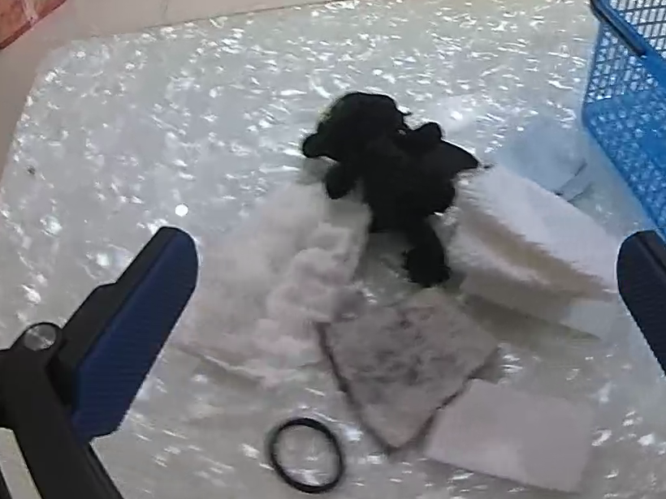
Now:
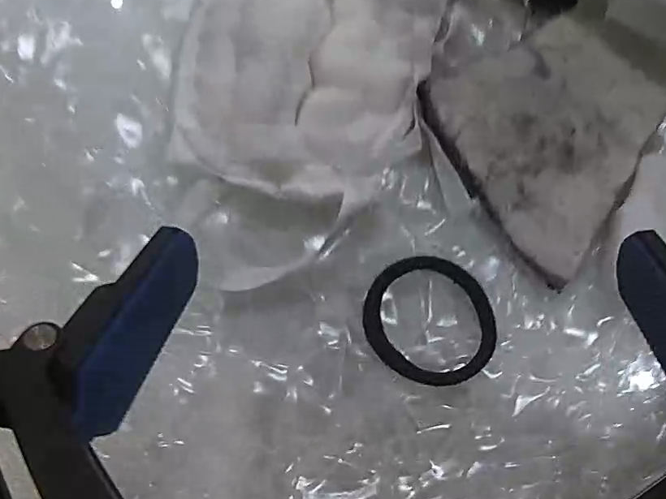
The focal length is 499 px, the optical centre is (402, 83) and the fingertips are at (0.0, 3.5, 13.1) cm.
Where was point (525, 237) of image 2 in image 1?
[372, 420]
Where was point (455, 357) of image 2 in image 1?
[318, 479]
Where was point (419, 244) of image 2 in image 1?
[310, 412]
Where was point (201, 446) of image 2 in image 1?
[159, 498]
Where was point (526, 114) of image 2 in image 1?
[386, 349]
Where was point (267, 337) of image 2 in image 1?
[210, 445]
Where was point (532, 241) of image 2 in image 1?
[376, 423]
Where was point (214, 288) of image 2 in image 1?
[186, 412]
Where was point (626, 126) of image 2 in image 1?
[461, 361]
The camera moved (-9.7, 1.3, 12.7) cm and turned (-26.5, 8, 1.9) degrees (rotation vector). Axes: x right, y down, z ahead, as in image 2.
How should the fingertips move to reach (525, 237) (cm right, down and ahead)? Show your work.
Match in image 1: (372, 420)
Lens distortion: large, but it mostly cancels out here
Without the rotation = (372, 420) rotated by (26.5, -8, -1.9) degrees = (317, 153)
Disparity in x = 317 - 525 = -208 px
Pixels from centre = 317 - 402 = -85 px
Depth = (focal length * move right - pixels from centre * move ahead) / disparity = (499 * (-9.7) - (-85) * 12.7) / (-208) = (-4840.3 - (-1079.5)) / (-208) = -3760.8 / (-208) = 18.1 cm
Right of the camera: about 4.7 cm
Down from the camera: about 5.9 cm
Offset = (right, down, depth) - fingertips = (4.7, 5.9, 18.1) - (0.0, 3.5, 13.1) = (4.7, 2.4, 5.0) cm
Between the fingers? no
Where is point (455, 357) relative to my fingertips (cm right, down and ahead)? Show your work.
Match in image 1: (318, 479)
Lens distortion: too large to triangulate
Depth: about 16.0 cm
Right of the camera: about 1.9 cm
Down from the camera: about 9.9 cm
Offset = (right, down, depth) - fingertips = (1.9, 9.9, 16.0) - (0.0, 3.5, 13.1) = (1.9, 6.4, 2.9) cm
Between the fingers? no
